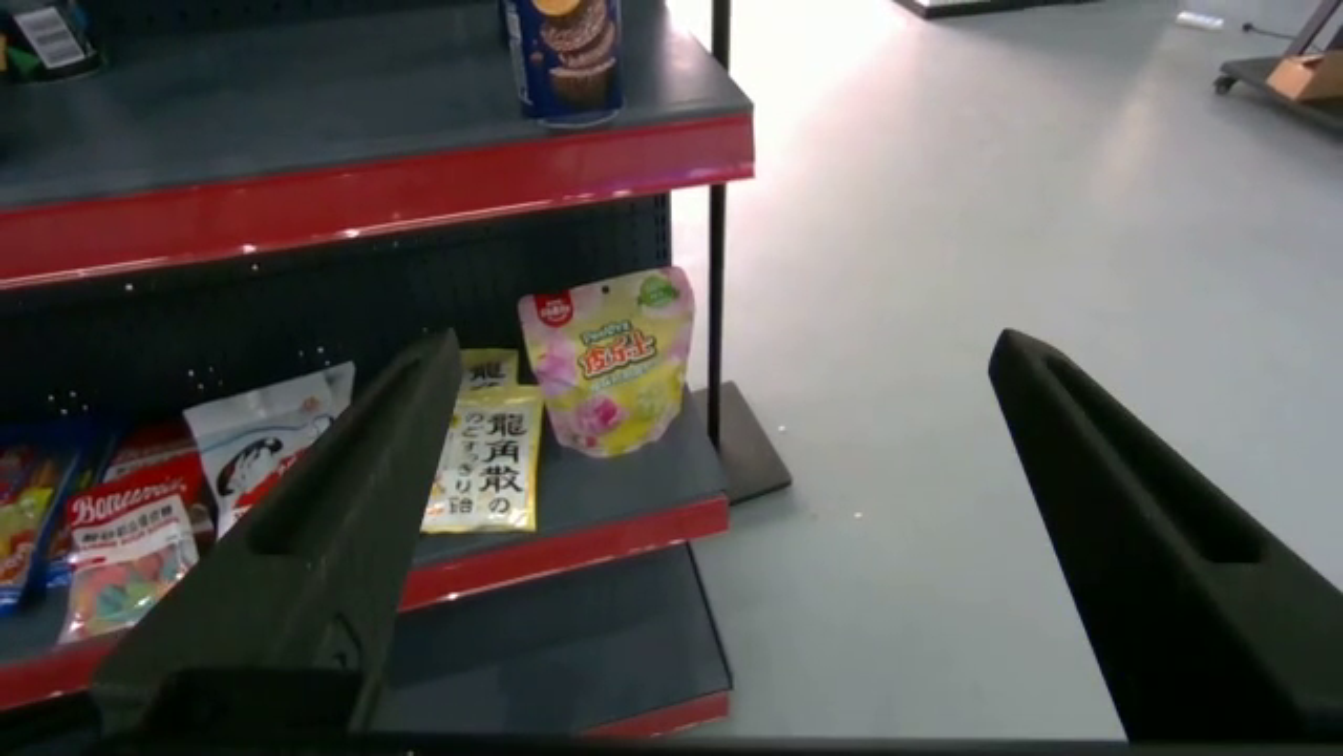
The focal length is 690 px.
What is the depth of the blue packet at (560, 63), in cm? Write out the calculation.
True span ≈ 5.8 cm
Edge pixels: (514, 64), (617, 62)
Span in the image = √((617 - 514)² + (64 - 62)²) = 103 px
Distance = focal length × true span / span in the image = 690 × 5.8 / 103 = 38.9 cm
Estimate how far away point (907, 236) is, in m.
1.957
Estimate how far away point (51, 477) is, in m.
0.725
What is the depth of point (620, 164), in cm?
42.2
